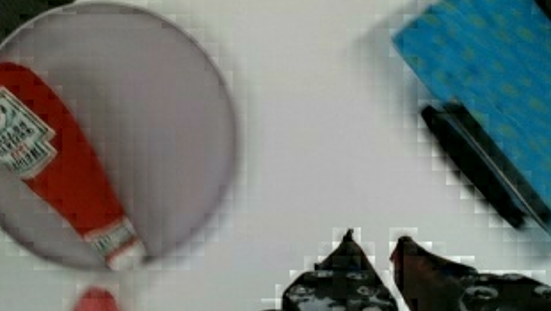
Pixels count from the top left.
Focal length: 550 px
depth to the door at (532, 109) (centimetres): 40.5
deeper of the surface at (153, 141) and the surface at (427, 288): surface at (153, 141)
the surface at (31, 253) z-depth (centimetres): 40.7
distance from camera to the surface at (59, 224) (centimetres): 40.5
